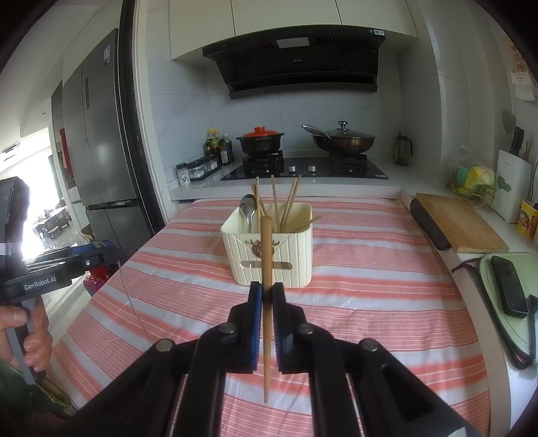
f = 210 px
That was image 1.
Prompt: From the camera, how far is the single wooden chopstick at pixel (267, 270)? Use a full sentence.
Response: Seen from the camera, the single wooden chopstick at pixel (267, 270) lies at a depth of 123mm.

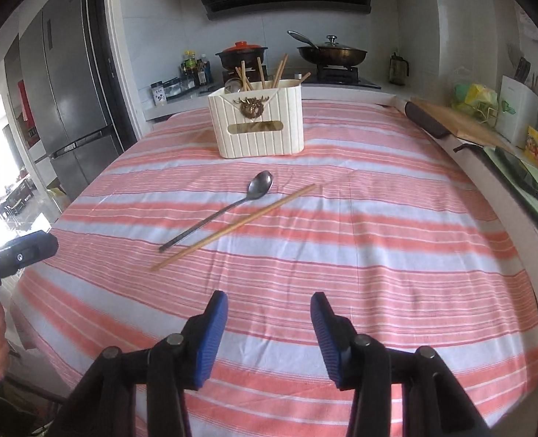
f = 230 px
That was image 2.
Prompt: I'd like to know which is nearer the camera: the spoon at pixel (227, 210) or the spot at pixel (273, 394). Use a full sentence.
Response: Between the spoon at pixel (227, 210) and the spot at pixel (273, 394), the one closer to the camera is the spot at pixel (273, 394).

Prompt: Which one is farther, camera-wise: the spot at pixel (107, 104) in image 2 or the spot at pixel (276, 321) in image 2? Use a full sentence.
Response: In terms of distance to the camera, between the spot at pixel (107, 104) in image 2 and the spot at pixel (276, 321) in image 2 the larger belongs to the spot at pixel (107, 104) in image 2.

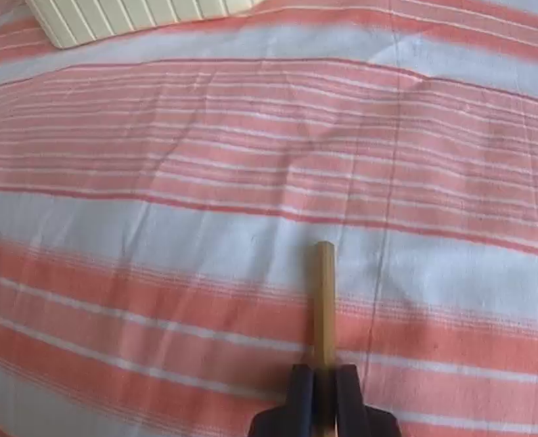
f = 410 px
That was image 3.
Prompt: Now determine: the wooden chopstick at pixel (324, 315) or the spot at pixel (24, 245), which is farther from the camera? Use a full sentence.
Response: Comparing the spot at pixel (24, 245) and the wooden chopstick at pixel (324, 315), the more distant object is the spot at pixel (24, 245).

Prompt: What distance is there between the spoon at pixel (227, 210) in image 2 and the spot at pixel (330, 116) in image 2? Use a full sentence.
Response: The direct distance between the spoon at pixel (227, 210) in image 2 and the spot at pixel (330, 116) in image 2 works out to 450mm.

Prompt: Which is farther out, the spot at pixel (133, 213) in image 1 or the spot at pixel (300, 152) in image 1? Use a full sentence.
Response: Checking the spot at pixel (133, 213) in image 1 against the spot at pixel (300, 152) in image 1, the farther from the camera turns out to be the spot at pixel (300, 152) in image 1.

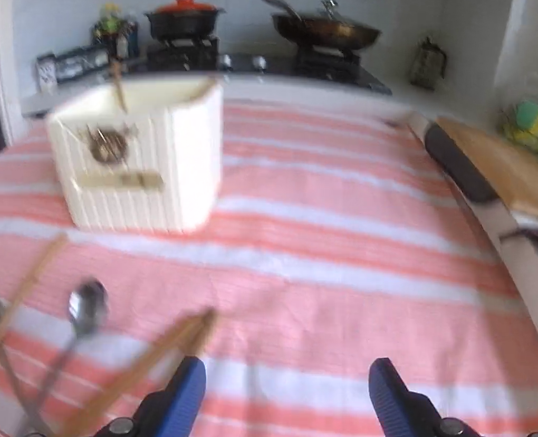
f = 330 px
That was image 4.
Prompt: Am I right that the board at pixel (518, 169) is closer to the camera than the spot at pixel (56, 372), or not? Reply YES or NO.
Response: NO.

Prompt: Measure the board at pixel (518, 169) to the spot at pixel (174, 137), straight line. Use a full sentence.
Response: A straight line from the board at pixel (518, 169) to the spot at pixel (174, 137) would be 465mm long.

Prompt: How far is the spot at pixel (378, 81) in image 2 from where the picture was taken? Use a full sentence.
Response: The z-distance from the camera to the spot at pixel (378, 81) in image 2 is 946mm.

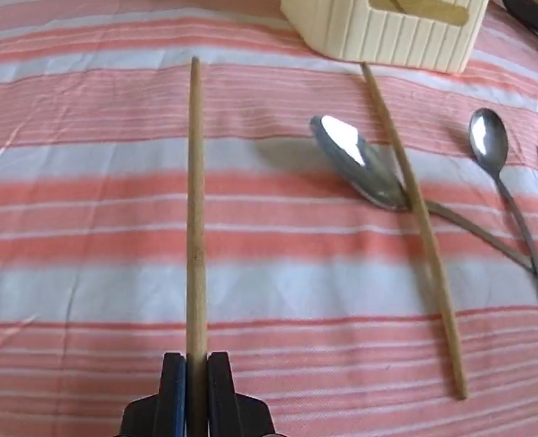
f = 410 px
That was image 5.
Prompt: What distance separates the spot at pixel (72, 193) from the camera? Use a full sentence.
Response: The distance between the lens and the spot at pixel (72, 193) is 178mm.

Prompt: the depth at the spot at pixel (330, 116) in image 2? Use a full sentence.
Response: The spot at pixel (330, 116) in image 2 lies at roughly 568mm from the camera.

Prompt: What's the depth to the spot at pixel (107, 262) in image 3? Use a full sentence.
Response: Seen from the camera, the spot at pixel (107, 262) in image 3 lies at a depth of 151mm.

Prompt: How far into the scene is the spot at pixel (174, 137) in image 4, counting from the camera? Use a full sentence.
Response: The spot at pixel (174, 137) in image 4 appears at a camera distance of 255mm.

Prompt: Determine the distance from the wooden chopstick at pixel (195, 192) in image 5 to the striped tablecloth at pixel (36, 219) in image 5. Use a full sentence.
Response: From the wooden chopstick at pixel (195, 192) in image 5 to the striped tablecloth at pixel (36, 219) in image 5 it is 76mm.

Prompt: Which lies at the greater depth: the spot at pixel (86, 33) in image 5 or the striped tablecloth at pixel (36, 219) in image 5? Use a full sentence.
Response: From the camera's viewpoint, the farther of the spot at pixel (86, 33) in image 5 and the striped tablecloth at pixel (36, 219) in image 5 is the spot at pixel (86, 33) in image 5.

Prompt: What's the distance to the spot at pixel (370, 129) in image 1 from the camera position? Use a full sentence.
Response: Relative to the camera, the spot at pixel (370, 129) in image 1 sits at a depth of 1043mm.

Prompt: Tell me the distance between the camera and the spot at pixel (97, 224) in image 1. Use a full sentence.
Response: The camera sees the spot at pixel (97, 224) in image 1 at a depth of 1211mm.

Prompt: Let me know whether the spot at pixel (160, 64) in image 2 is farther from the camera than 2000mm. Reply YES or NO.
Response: NO.

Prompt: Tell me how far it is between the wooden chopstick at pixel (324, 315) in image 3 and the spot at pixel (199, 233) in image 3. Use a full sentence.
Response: Measured point to point, the wooden chopstick at pixel (324, 315) in image 3 and the spot at pixel (199, 233) in image 3 are 56mm apart.

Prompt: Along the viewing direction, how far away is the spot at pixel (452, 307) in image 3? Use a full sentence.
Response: Along the camera's viewing axis, the spot at pixel (452, 307) in image 3 is 122mm out.

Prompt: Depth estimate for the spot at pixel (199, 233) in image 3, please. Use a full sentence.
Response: The camera is separated from the spot at pixel (199, 233) in image 3 by 150mm.

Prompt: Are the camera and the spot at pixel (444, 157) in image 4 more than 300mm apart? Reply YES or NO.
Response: YES.

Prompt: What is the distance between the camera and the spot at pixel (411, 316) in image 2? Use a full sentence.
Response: Along the camera's viewing axis, the spot at pixel (411, 316) in image 2 is 160mm out.

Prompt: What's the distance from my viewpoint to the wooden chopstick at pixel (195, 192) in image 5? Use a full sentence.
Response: The estimated depth of the wooden chopstick at pixel (195, 192) in image 5 from the camera is 160mm.

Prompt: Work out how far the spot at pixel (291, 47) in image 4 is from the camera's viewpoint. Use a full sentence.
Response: The estimated depth of the spot at pixel (291, 47) in image 4 from the camera is 1123mm.

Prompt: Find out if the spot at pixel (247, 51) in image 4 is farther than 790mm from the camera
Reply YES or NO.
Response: YES.

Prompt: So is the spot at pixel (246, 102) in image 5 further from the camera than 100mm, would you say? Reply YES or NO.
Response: YES.

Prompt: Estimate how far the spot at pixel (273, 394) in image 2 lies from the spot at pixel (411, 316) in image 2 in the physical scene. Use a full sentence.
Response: The estimated distance from the spot at pixel (273, 394) in image 2 to the spot at pixel (411, 316) in image 2 is 136mm.

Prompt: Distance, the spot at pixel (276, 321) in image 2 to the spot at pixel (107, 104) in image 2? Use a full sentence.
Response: As the crow flies, the spot at pixel (276, 321) in image 2 to the spot at pixel (107, 104) in image 2 is 1102mm.

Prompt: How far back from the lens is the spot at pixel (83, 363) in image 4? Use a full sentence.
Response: From where the picture was taken, the spot at pixel (83, 363) in image 4 is about 188mm away.

